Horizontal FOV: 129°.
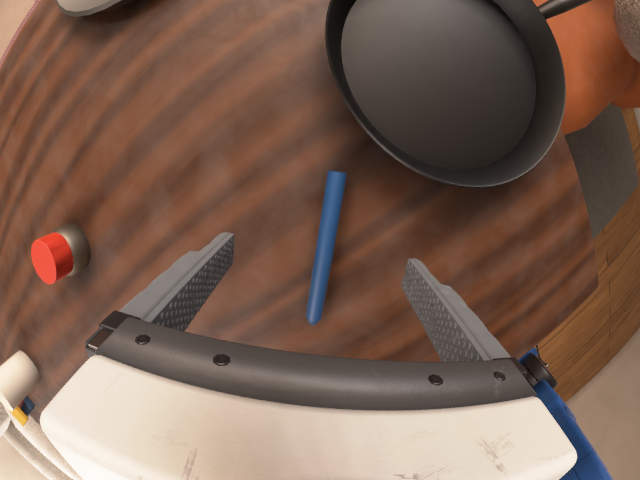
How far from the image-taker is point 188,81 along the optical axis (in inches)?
8.42

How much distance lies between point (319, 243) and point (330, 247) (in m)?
0.010

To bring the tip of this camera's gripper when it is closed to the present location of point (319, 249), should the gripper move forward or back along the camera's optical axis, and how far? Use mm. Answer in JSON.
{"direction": "forward", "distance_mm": 37}

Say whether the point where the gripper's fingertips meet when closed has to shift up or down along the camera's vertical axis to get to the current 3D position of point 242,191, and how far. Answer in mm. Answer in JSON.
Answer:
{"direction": "up", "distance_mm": 59}

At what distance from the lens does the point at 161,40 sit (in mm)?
199

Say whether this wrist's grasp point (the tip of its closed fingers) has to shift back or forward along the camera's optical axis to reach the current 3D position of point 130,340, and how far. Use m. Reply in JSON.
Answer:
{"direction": "back", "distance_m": 0.144}

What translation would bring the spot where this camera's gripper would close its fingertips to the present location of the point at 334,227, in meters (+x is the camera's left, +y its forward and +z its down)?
(-0.012, 0.031, -0.026)

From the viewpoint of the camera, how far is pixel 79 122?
0.219 meters

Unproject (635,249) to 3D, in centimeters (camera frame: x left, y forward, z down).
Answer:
(-218.1, 109.3, 6.6)

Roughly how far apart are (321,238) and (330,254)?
0.054ft

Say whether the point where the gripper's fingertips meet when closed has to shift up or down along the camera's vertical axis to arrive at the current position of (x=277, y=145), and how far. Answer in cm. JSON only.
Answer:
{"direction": "up", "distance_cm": 9.6}

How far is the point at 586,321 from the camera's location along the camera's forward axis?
1241 millimetres

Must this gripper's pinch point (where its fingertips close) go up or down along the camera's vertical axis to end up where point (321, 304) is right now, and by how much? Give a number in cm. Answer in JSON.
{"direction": "down", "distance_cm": 4.4}

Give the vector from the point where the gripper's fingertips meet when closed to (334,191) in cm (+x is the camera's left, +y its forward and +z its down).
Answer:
(-1.1, 2.0, -5.5)

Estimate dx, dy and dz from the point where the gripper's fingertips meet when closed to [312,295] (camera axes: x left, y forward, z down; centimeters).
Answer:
(0.7, 5.0, 3.5)

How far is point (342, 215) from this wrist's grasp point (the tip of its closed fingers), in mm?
60

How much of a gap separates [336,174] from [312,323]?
0.142 meters

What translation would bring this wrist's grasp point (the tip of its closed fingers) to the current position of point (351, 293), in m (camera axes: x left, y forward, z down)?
(-0.030, 0.065, 0.036)

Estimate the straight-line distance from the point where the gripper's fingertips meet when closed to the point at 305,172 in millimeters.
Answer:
81

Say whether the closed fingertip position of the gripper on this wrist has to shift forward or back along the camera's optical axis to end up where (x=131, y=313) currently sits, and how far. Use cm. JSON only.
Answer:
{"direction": "back", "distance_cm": 11.8}
